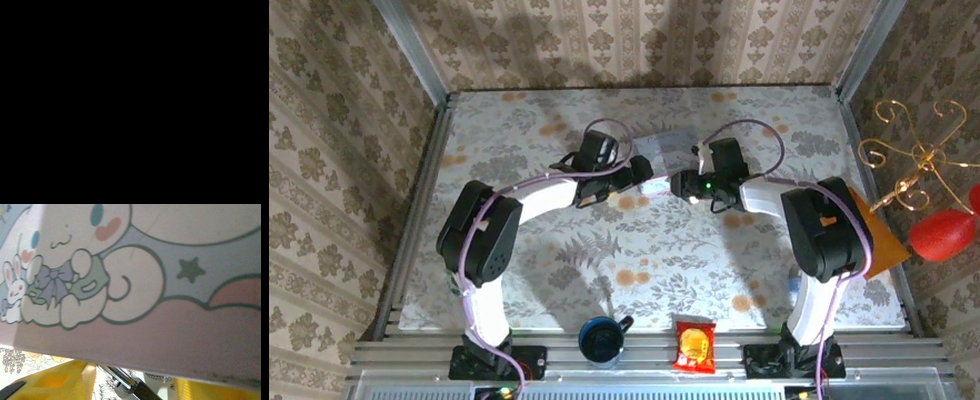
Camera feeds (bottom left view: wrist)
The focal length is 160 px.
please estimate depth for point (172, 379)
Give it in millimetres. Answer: The camera is 102 millimetres from point (172, 379).
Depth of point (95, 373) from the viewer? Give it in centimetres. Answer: I'd say 9.4 centimetres.
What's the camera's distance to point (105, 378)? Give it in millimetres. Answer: Looks like 125 millimetres.
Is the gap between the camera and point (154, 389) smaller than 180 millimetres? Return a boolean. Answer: True
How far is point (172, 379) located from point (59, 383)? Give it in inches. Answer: Looks like 2.6 inches.
